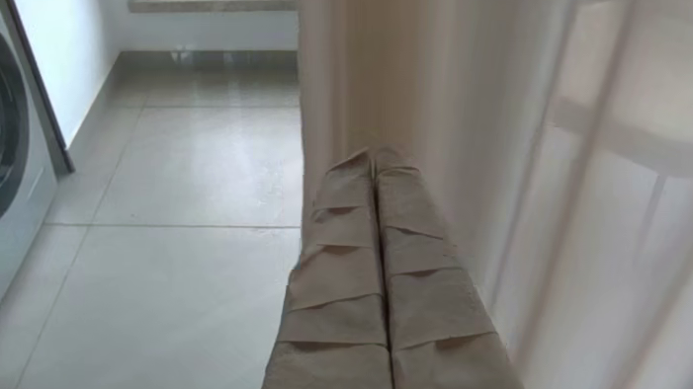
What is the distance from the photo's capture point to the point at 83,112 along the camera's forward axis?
1.842m

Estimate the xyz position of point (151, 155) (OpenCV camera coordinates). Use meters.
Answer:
(-0.547, -0.106, 1.787)

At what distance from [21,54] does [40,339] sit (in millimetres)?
660

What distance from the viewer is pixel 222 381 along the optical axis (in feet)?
4.302

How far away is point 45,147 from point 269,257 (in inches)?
25.29

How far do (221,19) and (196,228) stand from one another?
0.765 m

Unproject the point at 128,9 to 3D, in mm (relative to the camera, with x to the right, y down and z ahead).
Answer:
(-690, -584, 2010)

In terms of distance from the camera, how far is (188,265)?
152.7 cm

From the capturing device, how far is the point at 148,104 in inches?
76.26

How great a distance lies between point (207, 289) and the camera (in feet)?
4.841

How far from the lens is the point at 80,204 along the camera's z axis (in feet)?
5.466

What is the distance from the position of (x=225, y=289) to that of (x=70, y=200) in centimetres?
53.4

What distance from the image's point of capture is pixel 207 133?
1.844 m

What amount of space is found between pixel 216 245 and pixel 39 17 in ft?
2.420

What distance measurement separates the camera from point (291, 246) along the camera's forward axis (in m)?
1.557

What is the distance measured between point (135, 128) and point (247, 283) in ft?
2.223

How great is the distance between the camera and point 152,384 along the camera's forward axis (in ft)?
4.295

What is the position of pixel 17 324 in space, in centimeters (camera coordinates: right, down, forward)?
(-74.4, 29.6, 141.3)
